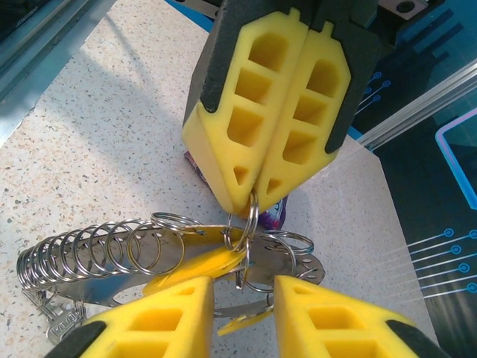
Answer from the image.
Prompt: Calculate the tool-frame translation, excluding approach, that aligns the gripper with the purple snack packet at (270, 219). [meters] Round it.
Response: Right 0.04m and down 0.14m.

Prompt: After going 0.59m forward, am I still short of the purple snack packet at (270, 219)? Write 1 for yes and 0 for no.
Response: 0

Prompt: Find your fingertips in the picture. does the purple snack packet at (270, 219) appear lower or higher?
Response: Higher.

